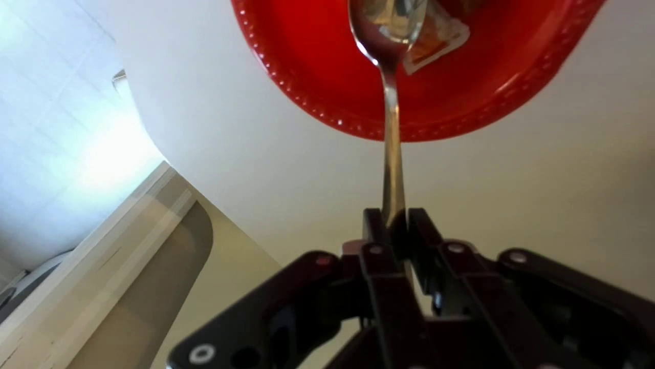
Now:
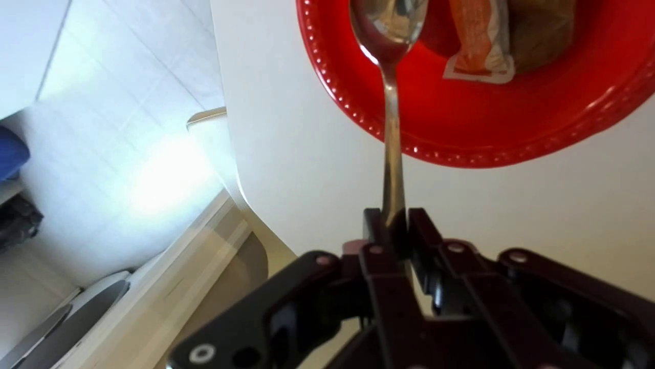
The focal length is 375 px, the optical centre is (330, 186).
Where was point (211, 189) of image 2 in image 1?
[160, 161]
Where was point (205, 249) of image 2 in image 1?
[146, 217]
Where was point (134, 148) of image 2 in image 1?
[73, 118]
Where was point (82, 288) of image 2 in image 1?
[27, 270]
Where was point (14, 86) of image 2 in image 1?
out of view
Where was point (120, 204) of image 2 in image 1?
[62, 179]
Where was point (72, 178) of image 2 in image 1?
[6, 152]
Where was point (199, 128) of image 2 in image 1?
[126, 86]
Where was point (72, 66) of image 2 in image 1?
out of view
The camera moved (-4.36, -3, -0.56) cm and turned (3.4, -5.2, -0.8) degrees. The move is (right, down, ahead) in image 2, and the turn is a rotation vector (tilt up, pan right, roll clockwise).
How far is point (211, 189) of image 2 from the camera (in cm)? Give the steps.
Match in image 1: (160, 161)
Lens distortion: small
Corrected for the turn = (160, 161) rotated by (-3.4, 5.2, 0.8) degrees = (200, 182)
Parallax in x = 200 - 211 = -11 px
Pixels from centre = 200 - 330 = -130 px
Depth = (focal length * move right - pixels from centre * move ahead) / parallax = (375 * (-4.36) - (-130) * (-0.56)) / (-11) = (-1635 - 72.8) / (-11) = -1707.8 / (-11) = 155.3 cm
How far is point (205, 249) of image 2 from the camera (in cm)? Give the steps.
Match in image 1: (146, 217)
Lens distortion: small
Corrected for the turn = (146, 217) rotated by (-3.4, 5.2, 0.8) degrees = (185, 236)
Parallax in x = 185 - 205 = -20 px
Pixels from centre = 185 - 330 = -145 px
Depth = (focal length * move right - pixels from centre * move ahead) / parallax = (375 * (-4.36) - (-145) * (-0.56)) / (-20) = (-1635 - 81.2) / (-20) = -1716.2 / (-20) = 85.8 cm
